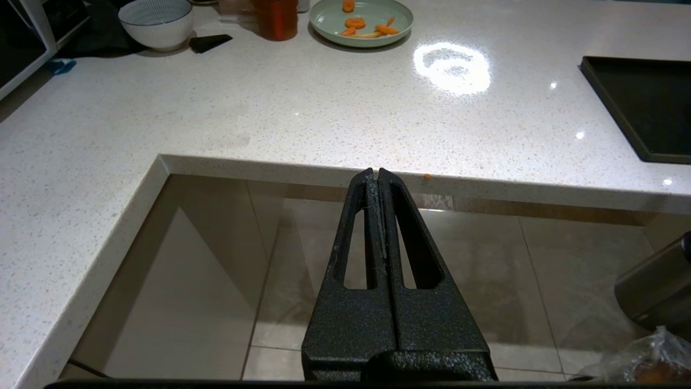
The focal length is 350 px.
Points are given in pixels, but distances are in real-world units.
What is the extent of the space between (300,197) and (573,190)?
3.852 ft

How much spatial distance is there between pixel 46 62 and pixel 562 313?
4.979 feet

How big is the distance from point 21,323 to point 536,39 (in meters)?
0.869

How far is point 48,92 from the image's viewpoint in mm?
518

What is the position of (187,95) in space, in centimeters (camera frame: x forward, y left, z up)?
(52.3, 23.6, 15.4)

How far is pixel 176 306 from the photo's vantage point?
0.561 metres

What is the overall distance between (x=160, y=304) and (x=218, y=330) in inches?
11.37

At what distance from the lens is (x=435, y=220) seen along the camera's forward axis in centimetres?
145.5

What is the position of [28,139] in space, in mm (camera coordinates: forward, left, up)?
(452, 409, 77)

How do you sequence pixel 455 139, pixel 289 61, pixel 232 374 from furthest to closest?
pixel 232 374
pixel 289 61
pixel 455 139

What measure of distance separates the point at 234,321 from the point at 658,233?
5.276 ft

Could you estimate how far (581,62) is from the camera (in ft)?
2.071

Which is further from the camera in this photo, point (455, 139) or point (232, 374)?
point (232, 374)

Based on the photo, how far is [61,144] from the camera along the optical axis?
1.469 feet

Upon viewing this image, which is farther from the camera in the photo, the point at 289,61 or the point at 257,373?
the point at 257,373

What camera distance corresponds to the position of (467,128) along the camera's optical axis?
19.70 inches

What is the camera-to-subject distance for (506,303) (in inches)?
48.57

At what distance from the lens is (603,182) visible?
43.5 centimetres

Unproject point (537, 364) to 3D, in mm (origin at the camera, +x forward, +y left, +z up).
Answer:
(1104, -608, -523)

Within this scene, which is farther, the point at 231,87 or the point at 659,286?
the point at 659,286

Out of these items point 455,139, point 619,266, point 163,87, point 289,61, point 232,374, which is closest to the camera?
point 455,139

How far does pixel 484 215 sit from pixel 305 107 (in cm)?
117.7

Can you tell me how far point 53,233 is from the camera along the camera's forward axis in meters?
0.366
